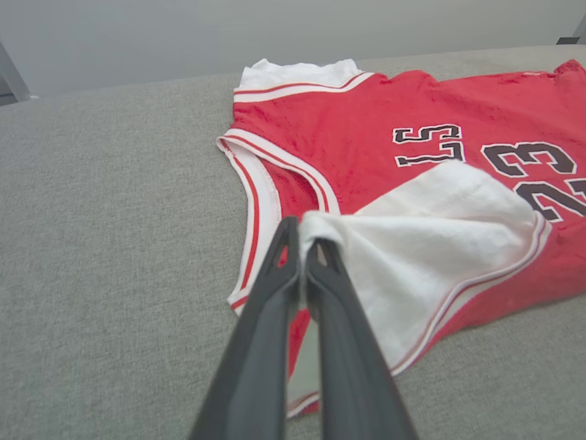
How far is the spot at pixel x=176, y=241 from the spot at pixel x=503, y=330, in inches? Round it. The distance of the spot at pixel x=176, y=241 from the spot at pixel x=503, y=330 is about 8 in.
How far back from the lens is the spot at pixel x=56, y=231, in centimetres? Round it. The depth of the spot at pixel x=56, y=231 is 22 cm.
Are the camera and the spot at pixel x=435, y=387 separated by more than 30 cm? No.
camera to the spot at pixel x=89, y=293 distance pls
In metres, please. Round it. The spot at pixel x=89, y=293 appears at a camera distance of 0.20 m.
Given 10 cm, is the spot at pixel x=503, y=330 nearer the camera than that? No.
